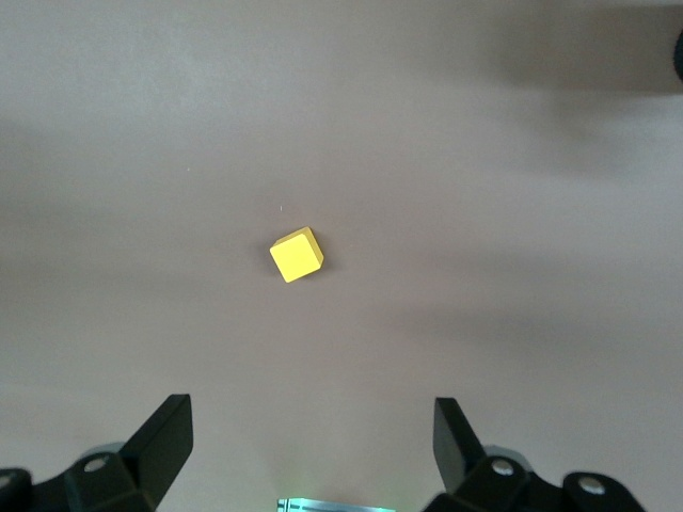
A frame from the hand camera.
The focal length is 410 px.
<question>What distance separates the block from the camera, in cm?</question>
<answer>approximately 51.6 cm</answer>
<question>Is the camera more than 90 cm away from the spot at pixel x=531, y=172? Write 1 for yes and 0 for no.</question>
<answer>0</answer>
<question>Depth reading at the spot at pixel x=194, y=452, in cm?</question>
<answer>approximately 65.9 cm</answer>
